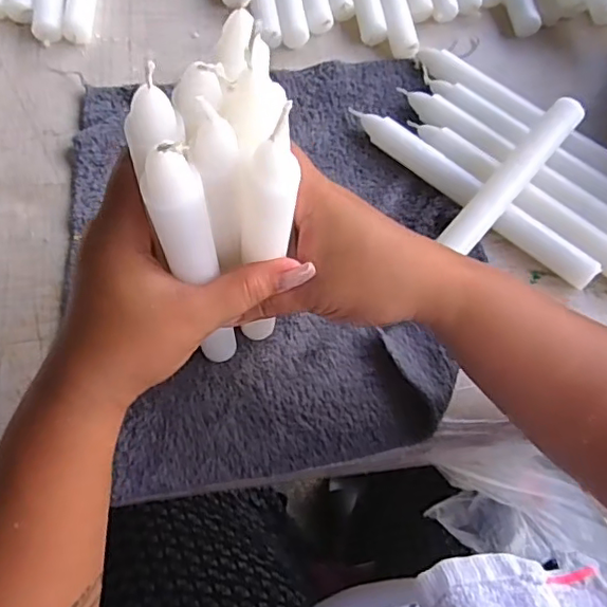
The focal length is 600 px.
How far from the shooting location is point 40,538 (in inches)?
10.25

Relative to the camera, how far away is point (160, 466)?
35.4cm

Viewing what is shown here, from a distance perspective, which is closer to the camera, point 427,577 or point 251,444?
point 427,577

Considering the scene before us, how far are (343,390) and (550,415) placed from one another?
0.124 metres

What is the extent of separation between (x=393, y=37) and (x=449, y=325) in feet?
1.028

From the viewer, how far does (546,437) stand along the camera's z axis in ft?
1.034

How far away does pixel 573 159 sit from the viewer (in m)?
0.432

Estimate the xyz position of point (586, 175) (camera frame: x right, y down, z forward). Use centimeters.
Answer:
(20.2, -9.2, 43.0)

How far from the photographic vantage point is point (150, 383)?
273mm

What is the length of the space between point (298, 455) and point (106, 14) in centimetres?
40.0

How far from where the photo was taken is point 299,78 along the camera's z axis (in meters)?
0.478

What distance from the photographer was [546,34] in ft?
1.726

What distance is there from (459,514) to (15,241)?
0.383m

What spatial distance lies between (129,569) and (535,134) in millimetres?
447

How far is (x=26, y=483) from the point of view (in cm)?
26.0

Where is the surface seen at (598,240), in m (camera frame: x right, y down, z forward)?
(0.204, -0.044, 0.418)

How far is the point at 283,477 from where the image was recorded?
0.359 meters

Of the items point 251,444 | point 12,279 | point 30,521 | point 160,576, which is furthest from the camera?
point 160,576

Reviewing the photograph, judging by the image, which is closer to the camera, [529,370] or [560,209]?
[529,370]

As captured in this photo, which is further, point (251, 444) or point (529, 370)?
point (251, 444)

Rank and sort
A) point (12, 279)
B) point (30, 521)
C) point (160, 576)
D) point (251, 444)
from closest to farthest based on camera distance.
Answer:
point (30, 521)
point (251, 444)
point (12, 279)
point (160, 576)

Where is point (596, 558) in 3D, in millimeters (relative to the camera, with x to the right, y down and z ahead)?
(217, 188, 449)

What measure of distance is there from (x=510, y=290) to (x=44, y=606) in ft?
0.842
